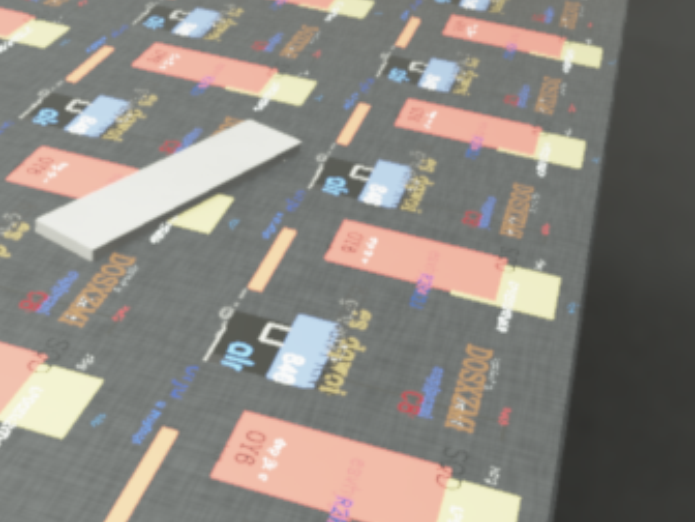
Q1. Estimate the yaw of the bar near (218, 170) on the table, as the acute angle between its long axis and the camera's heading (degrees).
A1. 29

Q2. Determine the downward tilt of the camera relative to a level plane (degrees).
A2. 31

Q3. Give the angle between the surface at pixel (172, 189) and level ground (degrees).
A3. 0

